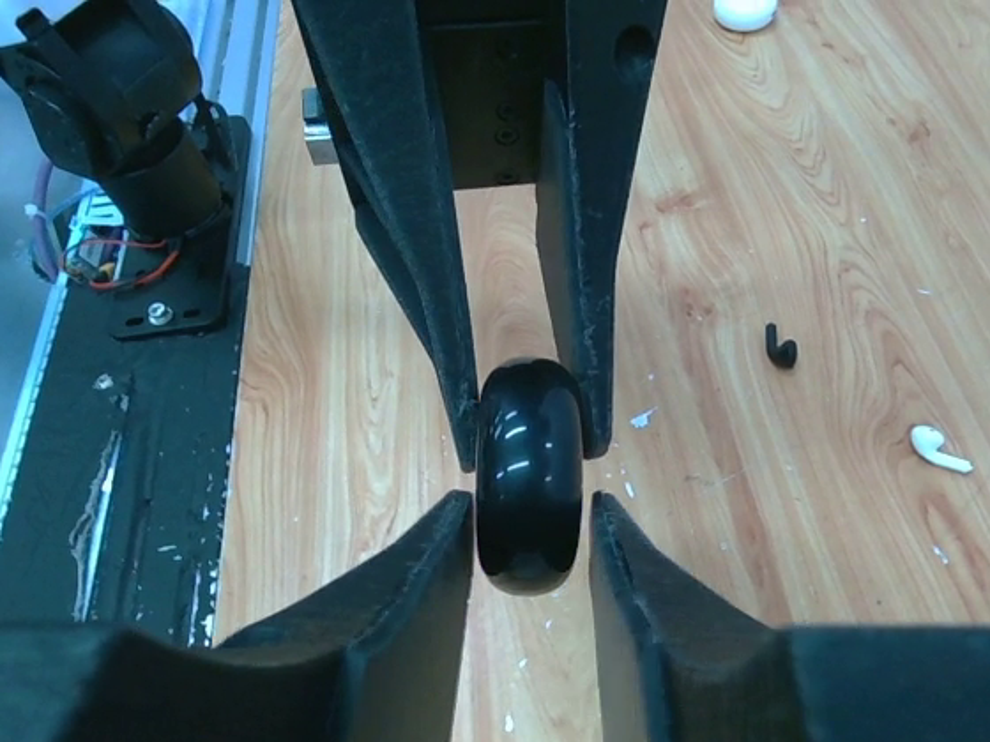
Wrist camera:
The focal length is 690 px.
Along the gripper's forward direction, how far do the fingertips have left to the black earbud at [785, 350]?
about 19.3 centimeters

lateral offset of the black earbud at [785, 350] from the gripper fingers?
13.1 centimeters to the right

